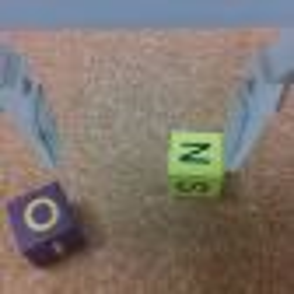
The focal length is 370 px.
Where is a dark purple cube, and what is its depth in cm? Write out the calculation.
Pixel: (47, 229)
Edges: (29, 194), (60, 257)
Size in the image = sqrt((60 - 29)^2 + (257 - 194)^2) = 70 px
Real size ≈ 4.4 cm
Depth = focal length * real size / size in the image = 370 * 4.4 / 70 = 23.3 cm
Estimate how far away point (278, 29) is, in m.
0.357
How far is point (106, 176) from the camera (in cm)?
27.6
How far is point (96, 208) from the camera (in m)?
0.262
